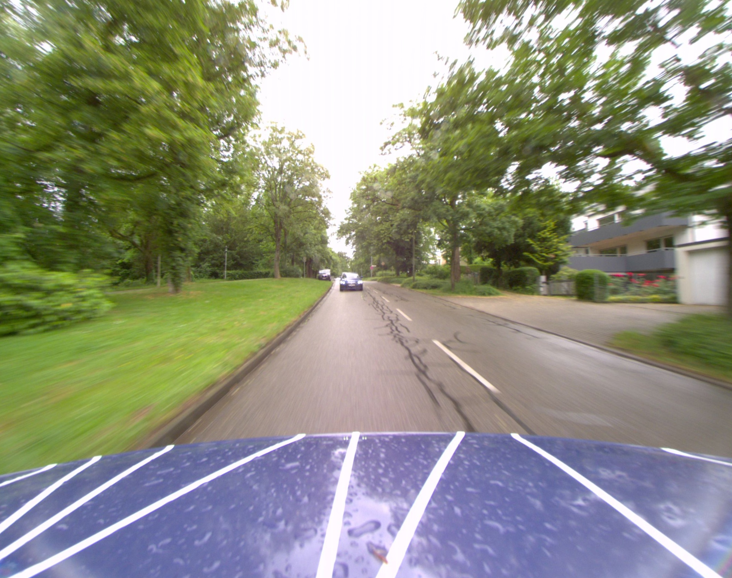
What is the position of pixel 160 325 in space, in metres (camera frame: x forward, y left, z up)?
(8.33, 5.64, -1.00)

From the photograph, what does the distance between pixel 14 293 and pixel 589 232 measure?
120 feet

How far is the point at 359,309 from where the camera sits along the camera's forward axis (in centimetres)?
1404

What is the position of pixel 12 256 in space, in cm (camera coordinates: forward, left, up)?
(659, 785, 72)

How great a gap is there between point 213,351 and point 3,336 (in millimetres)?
4278

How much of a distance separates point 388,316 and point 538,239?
1513cm

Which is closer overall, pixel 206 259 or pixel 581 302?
pixel 581 302

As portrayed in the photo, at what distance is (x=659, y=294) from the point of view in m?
15.5

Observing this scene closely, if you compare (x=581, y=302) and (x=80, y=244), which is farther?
(x=581, y=302)

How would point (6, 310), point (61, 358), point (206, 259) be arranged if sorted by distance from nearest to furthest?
point (61, 358)
point (6, 310)
point (206, 259)

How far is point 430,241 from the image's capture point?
43193mm

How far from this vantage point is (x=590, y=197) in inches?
352

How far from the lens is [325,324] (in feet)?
32.9

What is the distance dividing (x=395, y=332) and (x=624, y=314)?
930 cm

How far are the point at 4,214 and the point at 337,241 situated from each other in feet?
107

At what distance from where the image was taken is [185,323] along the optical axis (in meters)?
8.59

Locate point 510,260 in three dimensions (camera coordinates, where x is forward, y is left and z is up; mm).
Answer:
(27777, -12670, 2567)

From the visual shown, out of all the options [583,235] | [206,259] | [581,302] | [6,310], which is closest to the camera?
[6,310]

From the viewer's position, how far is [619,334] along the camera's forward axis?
8765 millimetres

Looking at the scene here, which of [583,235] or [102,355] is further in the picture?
[583,235]

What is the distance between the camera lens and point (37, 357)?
17.6ft

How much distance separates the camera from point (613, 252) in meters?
28.8

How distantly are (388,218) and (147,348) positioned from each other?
3537 centimetres
